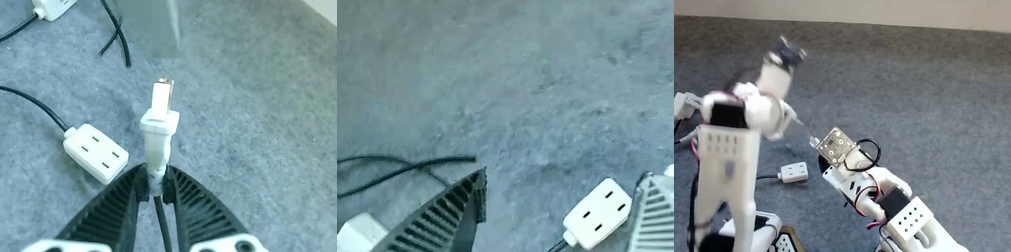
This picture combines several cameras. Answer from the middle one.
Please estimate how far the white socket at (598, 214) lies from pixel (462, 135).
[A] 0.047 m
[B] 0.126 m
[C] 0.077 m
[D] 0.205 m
B
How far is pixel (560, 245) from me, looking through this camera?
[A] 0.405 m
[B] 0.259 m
B
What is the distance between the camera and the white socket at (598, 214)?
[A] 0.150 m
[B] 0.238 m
B
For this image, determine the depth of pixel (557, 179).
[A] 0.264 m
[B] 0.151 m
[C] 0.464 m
A
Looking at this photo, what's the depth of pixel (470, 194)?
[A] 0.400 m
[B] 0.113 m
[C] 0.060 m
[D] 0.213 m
B
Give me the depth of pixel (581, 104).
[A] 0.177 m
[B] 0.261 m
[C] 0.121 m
B
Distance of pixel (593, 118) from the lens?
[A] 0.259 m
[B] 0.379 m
A
